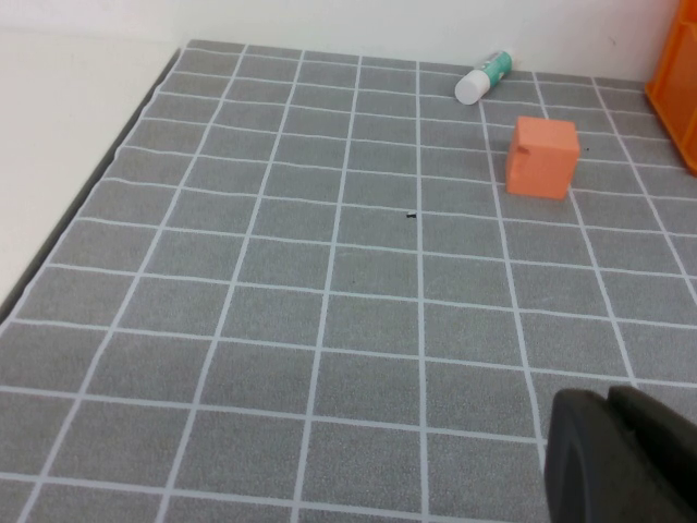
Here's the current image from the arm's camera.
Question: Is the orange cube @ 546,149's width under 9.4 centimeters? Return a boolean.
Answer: True

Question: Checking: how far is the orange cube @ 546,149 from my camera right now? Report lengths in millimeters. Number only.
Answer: 409

